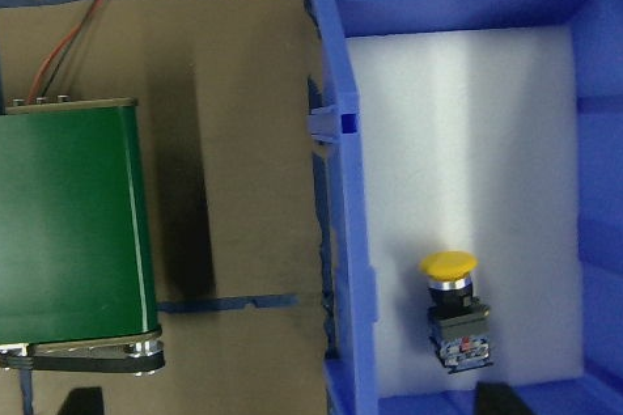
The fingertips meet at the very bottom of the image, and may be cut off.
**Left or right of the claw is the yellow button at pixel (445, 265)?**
right

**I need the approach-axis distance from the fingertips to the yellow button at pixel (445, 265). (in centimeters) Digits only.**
25.3

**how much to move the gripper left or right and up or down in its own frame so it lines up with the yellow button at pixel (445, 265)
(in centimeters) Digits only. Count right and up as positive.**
[12.7, -2.9]

